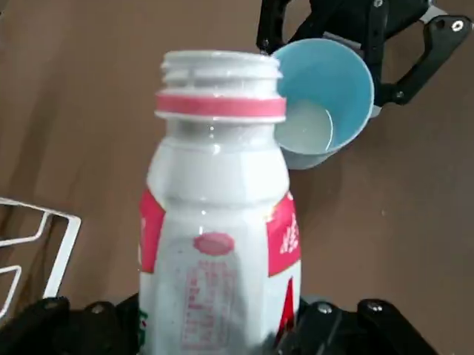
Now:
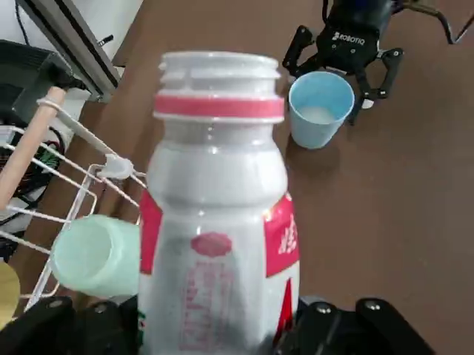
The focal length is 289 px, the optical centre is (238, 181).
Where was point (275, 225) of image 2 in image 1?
moved
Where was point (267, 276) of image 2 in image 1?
moved
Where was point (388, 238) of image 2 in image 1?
hidden
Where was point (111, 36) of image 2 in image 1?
out of view
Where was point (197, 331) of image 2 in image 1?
moved
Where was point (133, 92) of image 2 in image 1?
[17, 60]
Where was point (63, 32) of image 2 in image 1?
out of view
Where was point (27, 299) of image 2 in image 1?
out of view
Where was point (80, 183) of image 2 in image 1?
out of view
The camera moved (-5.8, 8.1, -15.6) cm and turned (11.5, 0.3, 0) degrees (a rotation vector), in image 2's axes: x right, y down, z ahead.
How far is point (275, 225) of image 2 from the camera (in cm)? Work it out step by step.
Match in image 1: it moved, so can't triangulate
Depth by eye ~ 8.3 cm
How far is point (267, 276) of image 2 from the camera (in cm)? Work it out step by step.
Match in image 1: it moved, so can't triangulate
Depth by eye ~ 8.4 cm
